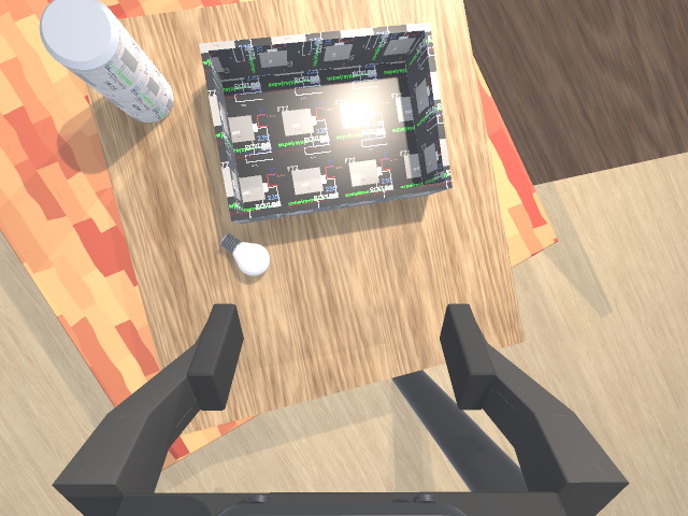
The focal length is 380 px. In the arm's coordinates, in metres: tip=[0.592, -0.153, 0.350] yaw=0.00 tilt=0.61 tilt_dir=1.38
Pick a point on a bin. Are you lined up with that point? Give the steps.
Bin: pixel (327, 119)
Spot straight below the gripper: (307, 264)
Error right in the image ≈ 0.023 m
Error up in the image ≈ 0.163 m
Image right, in the arm's axes = (cos(yaw), sin(yaw)) = (cos(0.00), sin(0.00)) = (1.000, 0.000)
Image up, in the arm's axes = (-sin(yaw), cos(yaw)) = (0.000, 1.000)
Move = error right × image right + error up × image up = 0.023 × (1.000, 0.000) + 0.163 × (0.000, 1.000) = (0.023, 0.163) m
Goal = tip + move = (0.592, -0.153) + (0.023, 0.163) = (0.615, 0.010) m
Length of the move = √(0.023² + 0.163²) = 0.165 m
Lined up (within 0.02 m)? 0.165 ≥ 0.02, so no
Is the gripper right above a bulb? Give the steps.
Bulb: pixel (247, 255)
Spot straight below the gripper: (307, 264)
Error right in the image ≈ -0.063 m
Error up in the image ≈ 0.013 m
Image right, in the arm's axes = (cos(yaw), sin(yaw)) = (cos(0.00), sin(0.00)) = (1.000, 0.000)
Image up, in the arm's axes = (-sin(yaw), cos(yaw)) = (0.000, 1.000)
Move = error right × image right + error up × image up = -0.063 × (1.000, 0.000) + 0.013 × (0.000, 1.000) = (-0.063, 0.013) m
Goal = tip + move = (0.592, -0.153) + (-0.063, 0.013) = (0.529, -0.140) m
Length of the move = √((-0.063)² + 0.013²) = 0.064 m
Lined up (within 0.02 m)? 0.064 ≥ 0.02, so no
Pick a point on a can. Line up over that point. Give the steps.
Can: pixel (105, 57)
Spot straight below the gripper: (307, 264)
Error right in the image ≈ -0.149 m
Error up in the image ≈ 0.161 m
Image right, in the arm's axes = (cos(yaw), sin(yaw)) = (cos(0.00), sin(0.00)) = (1.000, 0.000)
Image up, in the arm's axes = (-sin(yaw), cos(yaw)) = (0.000, 1.000)
Move = error right × image right + error up × image up = -0.149 × (1.000, 0.000) + 0.161 × (0.000, 1.000) = (-0.149, 0.161) m
Goal = tip + move = (0.592, -0.153) + (-0.149, 0.161) = (0.443, 0.008) m
Length of the move = √((-0.149)² + 0.161²) = 0.219 m
Already lined up (within 0.02 m)? 0.219 ≥ 0.02, so no
